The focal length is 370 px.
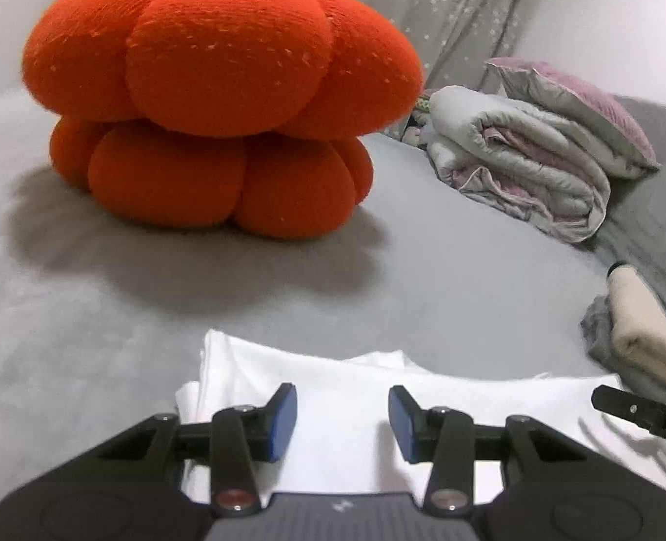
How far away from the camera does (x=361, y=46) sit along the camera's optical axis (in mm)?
202

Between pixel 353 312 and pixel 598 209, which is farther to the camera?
pixel 598 209

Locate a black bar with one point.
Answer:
[663,420]

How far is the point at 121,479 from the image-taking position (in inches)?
2.34

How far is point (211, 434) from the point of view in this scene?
0.088 m

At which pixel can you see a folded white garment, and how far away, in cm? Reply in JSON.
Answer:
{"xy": [345, 430], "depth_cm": 16.6}

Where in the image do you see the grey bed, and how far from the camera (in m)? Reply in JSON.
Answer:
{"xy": [100, 353], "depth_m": 0.159}

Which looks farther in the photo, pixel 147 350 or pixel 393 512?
pixel 147 350

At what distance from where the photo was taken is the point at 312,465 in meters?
0.145

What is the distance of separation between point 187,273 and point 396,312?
0.162 meters

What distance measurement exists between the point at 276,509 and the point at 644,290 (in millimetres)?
520

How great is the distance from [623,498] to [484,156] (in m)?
0.873

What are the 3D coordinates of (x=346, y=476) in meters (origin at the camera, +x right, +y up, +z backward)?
(0.006, -0.091, -0.144)

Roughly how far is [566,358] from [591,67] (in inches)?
65.73

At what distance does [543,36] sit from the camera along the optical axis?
5.152ft

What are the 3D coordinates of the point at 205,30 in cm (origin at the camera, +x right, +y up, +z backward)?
(-6.6, 12.7, -15.4)

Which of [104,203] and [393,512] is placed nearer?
[393,512]

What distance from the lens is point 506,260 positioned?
520 millimetres

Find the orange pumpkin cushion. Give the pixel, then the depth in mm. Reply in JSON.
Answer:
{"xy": [218, 95], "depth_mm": 185}

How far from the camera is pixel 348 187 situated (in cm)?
33.7

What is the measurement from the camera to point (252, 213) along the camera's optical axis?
29.1 centimetres
